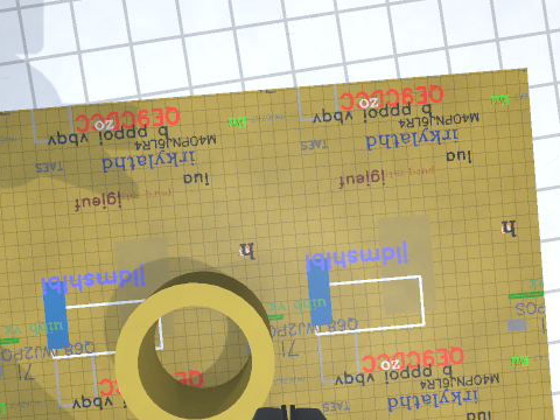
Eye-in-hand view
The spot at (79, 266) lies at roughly 31.5 centimeters from the camera.
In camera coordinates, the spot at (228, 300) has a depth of 27.5 centimeters.
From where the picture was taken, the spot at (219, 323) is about 32.3 centimeters away.
